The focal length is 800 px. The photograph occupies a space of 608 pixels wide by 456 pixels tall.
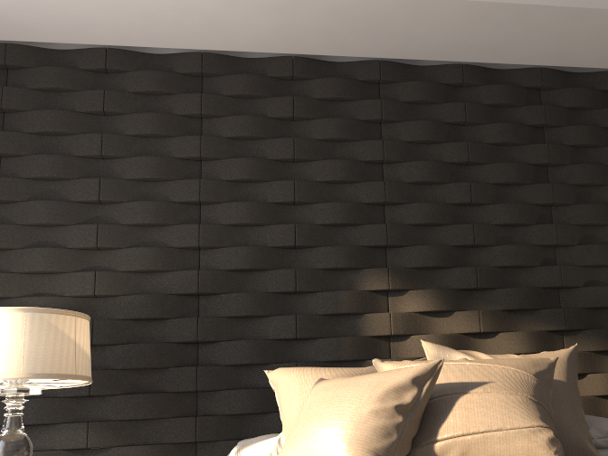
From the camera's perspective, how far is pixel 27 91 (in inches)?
143

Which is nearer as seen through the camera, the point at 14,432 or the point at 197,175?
the point at 14,432

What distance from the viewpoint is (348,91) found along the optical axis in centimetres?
370

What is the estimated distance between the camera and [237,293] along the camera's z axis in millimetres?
3431

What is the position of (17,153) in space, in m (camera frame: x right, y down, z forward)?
(-1.16, -0.31, 3.56)

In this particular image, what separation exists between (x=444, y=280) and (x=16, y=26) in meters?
2.08

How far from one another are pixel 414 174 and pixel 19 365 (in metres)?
1.80

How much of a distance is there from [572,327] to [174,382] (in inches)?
67.9

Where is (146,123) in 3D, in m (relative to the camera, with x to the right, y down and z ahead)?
(-0.66, -0.45, 3.60)

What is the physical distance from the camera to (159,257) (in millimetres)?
3461

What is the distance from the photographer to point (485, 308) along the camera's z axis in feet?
11.5

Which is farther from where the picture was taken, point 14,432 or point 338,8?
point 338,8

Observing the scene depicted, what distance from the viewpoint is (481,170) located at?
3.65 m

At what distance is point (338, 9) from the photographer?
333 centimetres

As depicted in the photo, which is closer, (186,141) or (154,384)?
(154,384)

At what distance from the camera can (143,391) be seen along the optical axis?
11.0 feet

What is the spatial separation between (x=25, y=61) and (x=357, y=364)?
1.92m

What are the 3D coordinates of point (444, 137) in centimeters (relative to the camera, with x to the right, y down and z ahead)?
(65, -42, 367)

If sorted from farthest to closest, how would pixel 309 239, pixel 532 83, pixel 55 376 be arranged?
pixel 532 83 > pixel 309 239 > pixel 55 376

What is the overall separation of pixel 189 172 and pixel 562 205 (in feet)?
5.59

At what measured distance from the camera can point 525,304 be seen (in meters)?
3.46

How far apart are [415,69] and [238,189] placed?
1021 mm

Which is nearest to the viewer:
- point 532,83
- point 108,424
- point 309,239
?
point 108,424
